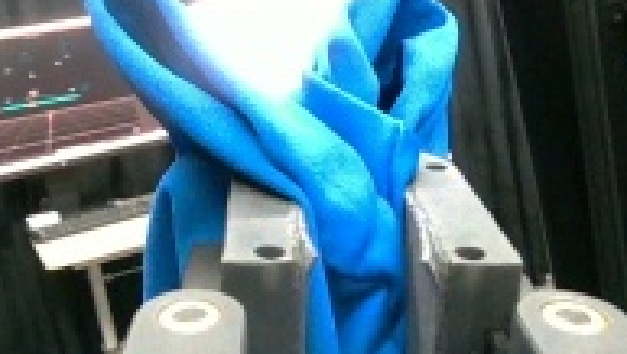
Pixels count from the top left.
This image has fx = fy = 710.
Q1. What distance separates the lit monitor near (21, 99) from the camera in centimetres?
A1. 160.6

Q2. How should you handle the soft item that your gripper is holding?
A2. Keep a firm but gentle grip on it and move it slowly so that it doesn't slip out or snag on anything.

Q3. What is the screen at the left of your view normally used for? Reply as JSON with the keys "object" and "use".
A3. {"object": "screen", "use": "displaying images and information from a computer"}

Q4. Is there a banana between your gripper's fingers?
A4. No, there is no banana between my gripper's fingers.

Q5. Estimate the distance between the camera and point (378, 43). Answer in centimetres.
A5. 13.0

